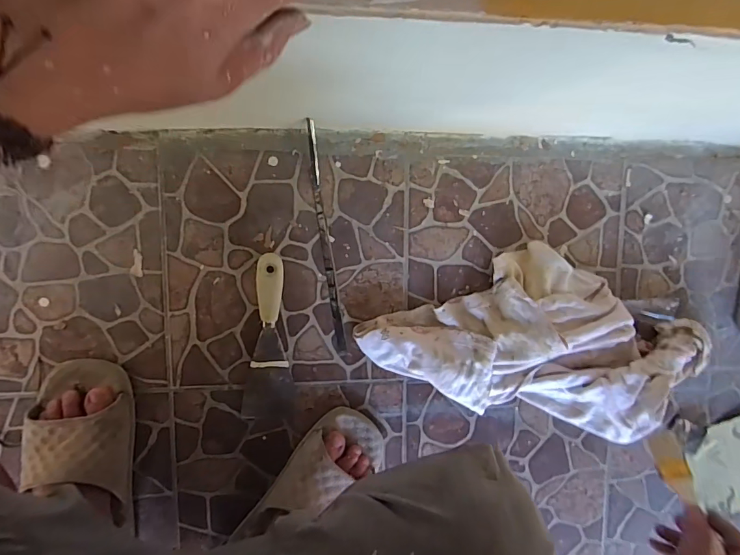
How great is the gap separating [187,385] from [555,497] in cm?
53.3

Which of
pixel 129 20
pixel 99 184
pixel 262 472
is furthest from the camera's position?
pixel 262 472

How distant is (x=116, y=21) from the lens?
6.23 inches

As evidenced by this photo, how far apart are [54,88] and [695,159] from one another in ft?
2.312

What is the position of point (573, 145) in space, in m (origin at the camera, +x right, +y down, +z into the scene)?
(0.267, -0.174, 0.561)

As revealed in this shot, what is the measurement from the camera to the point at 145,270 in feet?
1.687

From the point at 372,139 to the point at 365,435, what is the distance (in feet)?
1.243

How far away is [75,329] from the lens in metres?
0.511

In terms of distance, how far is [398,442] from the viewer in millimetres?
578

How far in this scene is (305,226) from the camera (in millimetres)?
533

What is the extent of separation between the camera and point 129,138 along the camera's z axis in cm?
50.0

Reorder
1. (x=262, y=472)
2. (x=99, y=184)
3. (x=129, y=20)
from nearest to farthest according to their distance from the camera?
(x=129, y=20) < (x=99, y=184) < (x=262, y=472)

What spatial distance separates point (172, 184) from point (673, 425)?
2.481ft

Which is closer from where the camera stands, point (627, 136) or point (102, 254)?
point (102, 254)

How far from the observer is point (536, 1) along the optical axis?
0.518 m

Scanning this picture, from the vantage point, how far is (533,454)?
604 millimetres

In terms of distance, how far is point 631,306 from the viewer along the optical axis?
596 mm

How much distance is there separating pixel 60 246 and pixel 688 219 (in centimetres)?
81.4

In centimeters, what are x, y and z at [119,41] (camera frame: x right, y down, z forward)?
(-9.5, -9.0, 16.3)

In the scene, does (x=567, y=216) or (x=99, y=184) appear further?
(x=567, y=216)

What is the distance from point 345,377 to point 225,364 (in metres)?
0.153

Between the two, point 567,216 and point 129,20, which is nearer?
point 129,20

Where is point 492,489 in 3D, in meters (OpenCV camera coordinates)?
(0.073, 0.126, 0.254)
